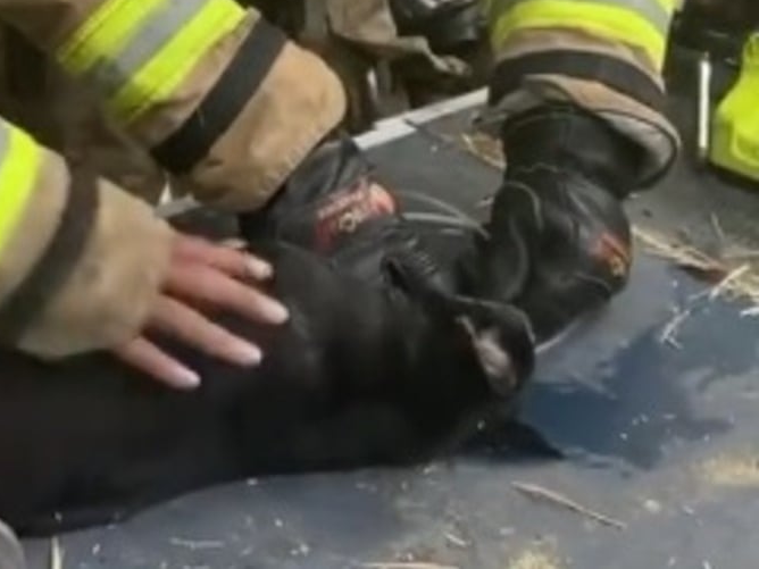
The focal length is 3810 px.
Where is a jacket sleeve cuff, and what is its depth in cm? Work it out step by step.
Position in the image: (86, 276)
Edge pixels: (25, 351), (147, 204)
Apparent size = √((147 − 25)² + (351 − 204)²) = 191 px
Actual size ≈ 14.3 cm
Distance from the camera = focal length × actual size ÷ apparent size = 3810 × 14.3 ÷ 191 = 285.3 cm
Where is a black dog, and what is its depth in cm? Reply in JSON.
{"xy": [209, 432], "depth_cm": 301.9}
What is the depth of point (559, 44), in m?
3.40
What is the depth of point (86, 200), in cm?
285.4
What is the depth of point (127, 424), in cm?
295.9
